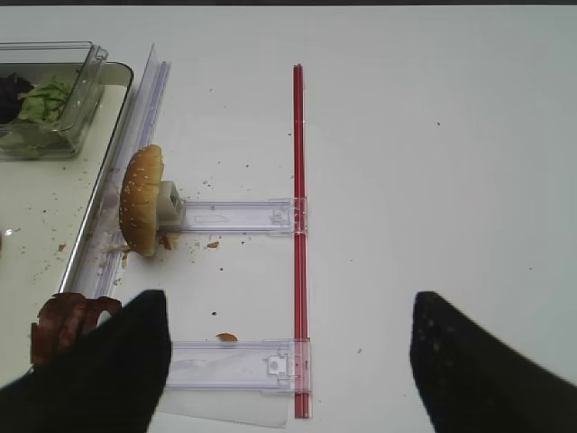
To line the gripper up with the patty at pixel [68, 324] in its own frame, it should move 14.3 cm to the left and 10.4 cm down.
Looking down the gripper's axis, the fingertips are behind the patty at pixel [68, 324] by 14.0 cm.
